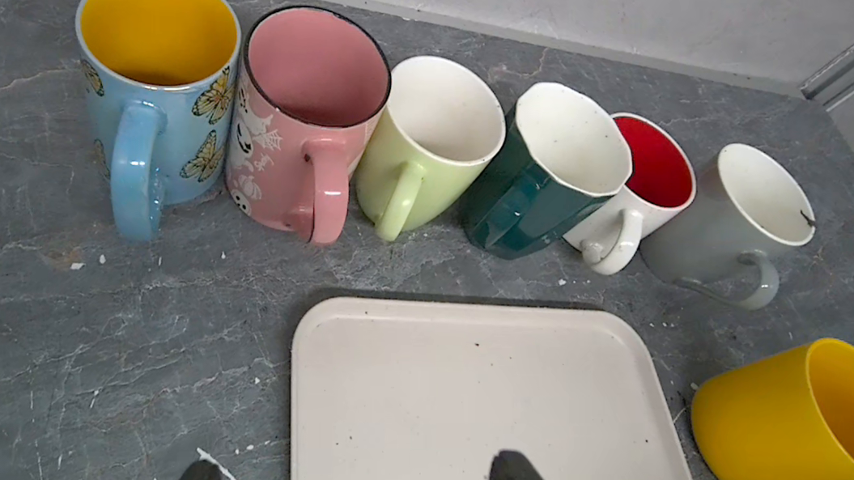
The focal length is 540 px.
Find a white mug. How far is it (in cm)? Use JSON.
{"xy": [663, 156], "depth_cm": 43.7}
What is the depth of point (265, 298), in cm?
35.4
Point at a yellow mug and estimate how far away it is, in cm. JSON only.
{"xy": [804, 422], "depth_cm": 32.0}
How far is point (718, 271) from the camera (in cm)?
41.7
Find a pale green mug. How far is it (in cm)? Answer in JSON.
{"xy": [410, 197], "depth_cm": 31.4}
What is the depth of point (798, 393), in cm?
32.4
